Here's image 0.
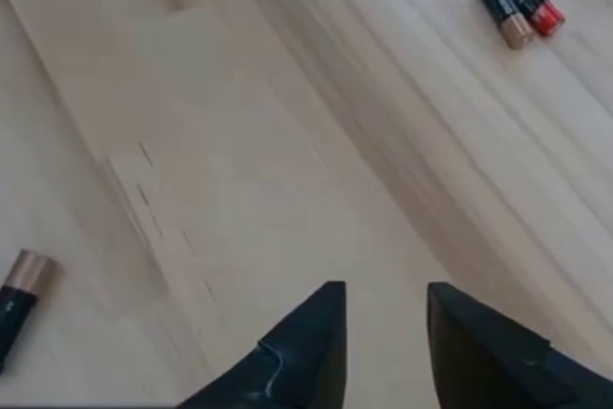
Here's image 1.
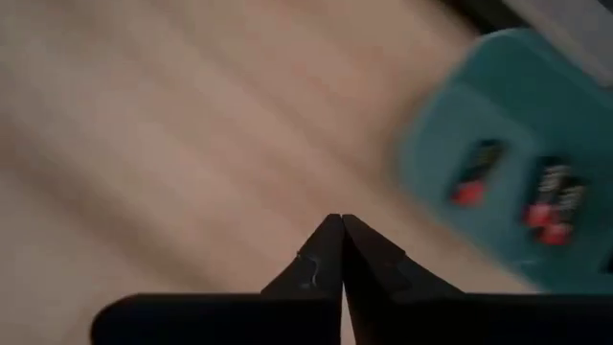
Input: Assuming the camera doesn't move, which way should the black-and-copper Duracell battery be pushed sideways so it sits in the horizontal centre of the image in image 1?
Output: left
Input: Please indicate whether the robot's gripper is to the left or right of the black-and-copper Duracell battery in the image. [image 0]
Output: right
